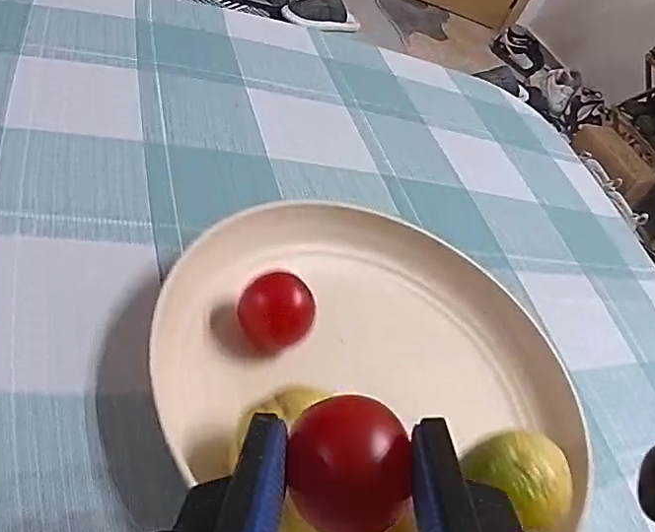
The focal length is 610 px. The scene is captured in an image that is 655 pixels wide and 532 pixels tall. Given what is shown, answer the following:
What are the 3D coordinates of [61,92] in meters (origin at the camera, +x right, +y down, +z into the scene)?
(-0.182, -0.119, 0.374)

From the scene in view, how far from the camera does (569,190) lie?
0.610 metres

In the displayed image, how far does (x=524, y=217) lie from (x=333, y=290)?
0.254 m

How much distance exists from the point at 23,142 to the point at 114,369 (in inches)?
6.46

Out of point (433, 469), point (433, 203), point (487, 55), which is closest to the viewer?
point (433, 469)

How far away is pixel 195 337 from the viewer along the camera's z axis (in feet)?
0.923

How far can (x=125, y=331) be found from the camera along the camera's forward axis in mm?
276

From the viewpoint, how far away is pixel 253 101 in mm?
459

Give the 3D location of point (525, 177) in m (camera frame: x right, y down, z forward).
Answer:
(0.196, -0.089, 0.578)

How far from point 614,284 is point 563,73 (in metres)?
2.287

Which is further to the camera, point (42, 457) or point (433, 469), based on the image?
point (42, 457)

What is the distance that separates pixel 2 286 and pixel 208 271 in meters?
0.103

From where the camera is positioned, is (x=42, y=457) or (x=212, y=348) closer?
(x=42, y=457)

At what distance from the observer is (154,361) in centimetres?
23.5

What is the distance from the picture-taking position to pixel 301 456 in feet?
0.429

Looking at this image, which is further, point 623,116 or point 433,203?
point 623,116

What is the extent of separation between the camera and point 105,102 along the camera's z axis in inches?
15.15

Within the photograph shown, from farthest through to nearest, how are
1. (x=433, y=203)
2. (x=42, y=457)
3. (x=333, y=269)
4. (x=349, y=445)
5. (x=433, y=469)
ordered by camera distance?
1. (x=433, y=203)
2. (x=333, y=269)
3. (x=42, y=457)
4. (x=349, y=445)
5. (x=433, y=469)

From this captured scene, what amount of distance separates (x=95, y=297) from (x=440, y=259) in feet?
0.680

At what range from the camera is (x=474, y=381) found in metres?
0.342

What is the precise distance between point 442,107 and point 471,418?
0.381 metres

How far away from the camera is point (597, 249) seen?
546 millimetres

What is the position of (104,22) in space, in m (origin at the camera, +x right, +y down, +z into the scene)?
(-0.188, -0.204, 0.455)
